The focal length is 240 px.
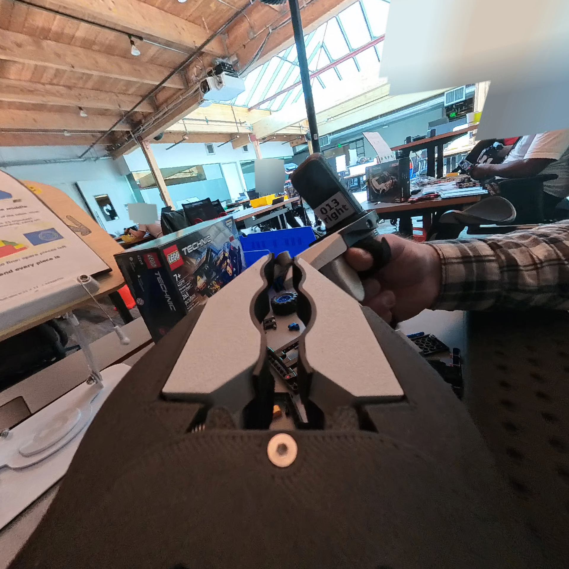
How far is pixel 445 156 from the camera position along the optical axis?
3.72 m

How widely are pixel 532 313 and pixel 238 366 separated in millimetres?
374

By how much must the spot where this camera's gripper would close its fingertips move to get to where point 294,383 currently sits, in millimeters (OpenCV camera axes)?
(11, 132, 129)

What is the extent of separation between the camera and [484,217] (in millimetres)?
448

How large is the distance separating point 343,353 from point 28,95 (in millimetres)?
6532

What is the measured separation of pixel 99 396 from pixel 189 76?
5.77m

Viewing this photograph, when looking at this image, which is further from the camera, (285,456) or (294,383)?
(294,383)

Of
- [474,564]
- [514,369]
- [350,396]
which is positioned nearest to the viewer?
[474,564]

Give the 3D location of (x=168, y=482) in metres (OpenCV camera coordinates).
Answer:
(-0.022, 0.037, 0.045)

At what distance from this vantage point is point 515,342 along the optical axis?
9.77 inches

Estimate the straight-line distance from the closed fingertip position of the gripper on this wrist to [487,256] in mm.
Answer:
258

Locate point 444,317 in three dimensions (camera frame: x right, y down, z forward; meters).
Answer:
(0.232, 0.047, 0.346)

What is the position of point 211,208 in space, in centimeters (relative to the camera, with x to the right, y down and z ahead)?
(-101.2, -105.3, 329.5)

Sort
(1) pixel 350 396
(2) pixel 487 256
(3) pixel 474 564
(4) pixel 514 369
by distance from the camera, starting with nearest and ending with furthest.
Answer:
(3) pixel 474 564, (1) pixel 350 396, (4) pixel 514 369, (2) pixel 487 256

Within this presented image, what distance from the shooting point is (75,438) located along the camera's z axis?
0.29 m

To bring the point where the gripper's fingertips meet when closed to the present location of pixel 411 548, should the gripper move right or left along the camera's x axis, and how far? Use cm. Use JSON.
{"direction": "right", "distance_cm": 2.0}

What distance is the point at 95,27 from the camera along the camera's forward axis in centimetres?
321.7

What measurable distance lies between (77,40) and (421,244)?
217.67 inches

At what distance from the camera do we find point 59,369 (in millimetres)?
466

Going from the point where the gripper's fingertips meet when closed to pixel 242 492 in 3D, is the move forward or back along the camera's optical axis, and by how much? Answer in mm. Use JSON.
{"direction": "back", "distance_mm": 108}

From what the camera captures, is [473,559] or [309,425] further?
[309,425]

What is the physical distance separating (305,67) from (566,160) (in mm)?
1548

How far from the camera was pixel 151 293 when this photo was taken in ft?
1.06

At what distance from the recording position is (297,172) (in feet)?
0.86

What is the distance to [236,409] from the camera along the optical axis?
2.77 inches

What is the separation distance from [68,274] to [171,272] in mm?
115

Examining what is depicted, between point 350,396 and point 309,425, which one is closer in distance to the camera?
point 350,396
